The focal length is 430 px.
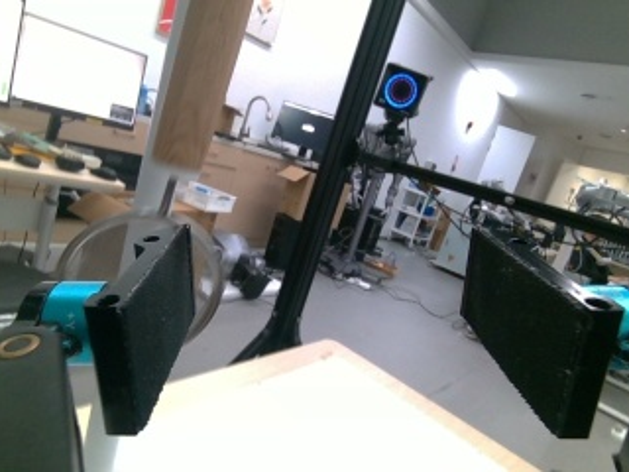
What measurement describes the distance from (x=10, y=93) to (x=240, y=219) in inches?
84.38

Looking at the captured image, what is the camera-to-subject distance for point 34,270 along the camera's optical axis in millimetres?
1130

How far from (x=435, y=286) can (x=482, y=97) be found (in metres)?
3.10

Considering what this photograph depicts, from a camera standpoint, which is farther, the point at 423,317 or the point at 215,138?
the point at 423,317

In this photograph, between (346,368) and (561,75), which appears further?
(561,75)

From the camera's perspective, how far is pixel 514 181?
5814 millimetres

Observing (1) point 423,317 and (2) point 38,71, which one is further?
(1) point 423,317

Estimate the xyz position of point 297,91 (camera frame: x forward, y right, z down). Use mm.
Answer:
(4019, -162, -1362)

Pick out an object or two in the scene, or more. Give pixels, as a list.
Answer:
- thin clear ring (211, 268)

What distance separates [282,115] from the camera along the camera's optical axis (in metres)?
3.96

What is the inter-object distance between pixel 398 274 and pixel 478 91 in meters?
3.19

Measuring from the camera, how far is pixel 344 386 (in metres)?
0.66

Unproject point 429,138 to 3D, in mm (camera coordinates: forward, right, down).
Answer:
(5778, 1522, -1296)

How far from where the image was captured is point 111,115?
1724 mm

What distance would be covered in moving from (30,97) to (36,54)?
15.3cm

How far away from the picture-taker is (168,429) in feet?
1.45

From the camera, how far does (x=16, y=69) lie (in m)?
1.42

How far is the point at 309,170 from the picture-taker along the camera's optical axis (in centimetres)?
371.2
